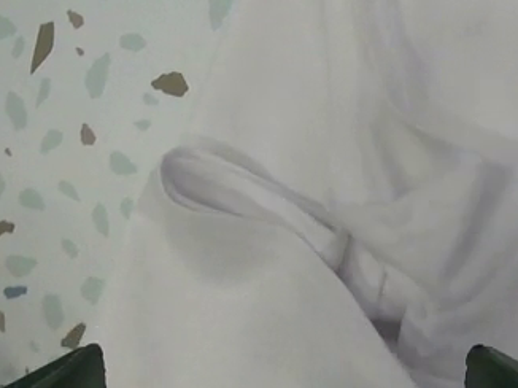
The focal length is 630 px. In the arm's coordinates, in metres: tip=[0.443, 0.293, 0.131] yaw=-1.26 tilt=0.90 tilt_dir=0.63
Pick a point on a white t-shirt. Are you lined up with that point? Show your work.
White t-shirt: pixel (490, 121)
Going straight down, the gripper lands at: (390, 321)
Offset right in the image: about 0.038 m
Offset up in the image: about 0.077 m
Image right, in the arm's axes = (cos(yaw), sin(yaw)) = (cos(-1.26), sin(-1.26)) = (0.306, -0.952)
Image up, in the arm's axes = (-sin(yaw), cos(yaw)) = (0.952, 0.306)
Move = offset right * image right + offset up * image up = 0.038 * (0.306, -0.952) + 0.077 * (0.952, 0.306) = (0.085, -0.013) m
Target = tip + move = (0.443, 0.293) + (0.085, -0.013) = (0.528, 0.280) m
Length of the move = sqrt(0.085^2 + (-0.013)^2) = 0.086 m
Lined up (within 0.02 m)? 0.086 >= 0.02, so no
